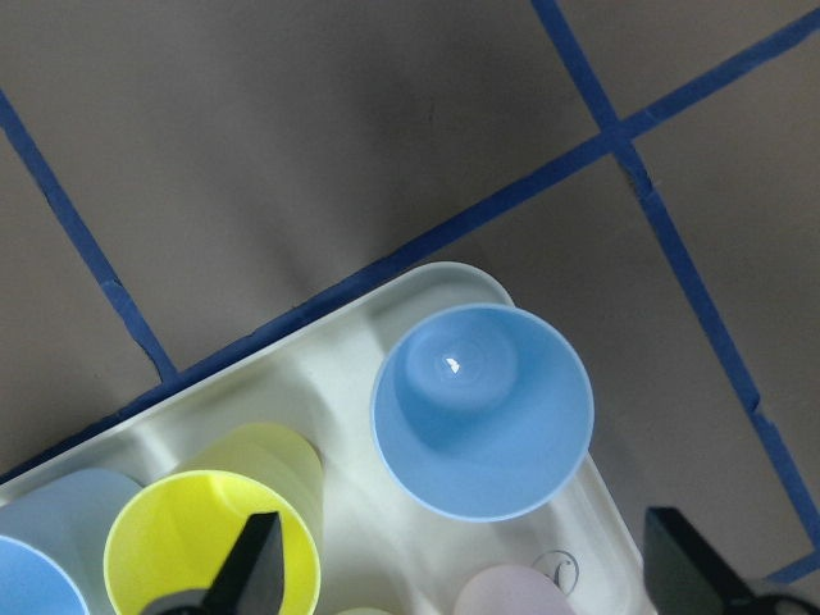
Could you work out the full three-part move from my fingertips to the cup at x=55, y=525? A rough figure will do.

150 millimeters to the left / 32 millimeters down / 62 millimeters forward

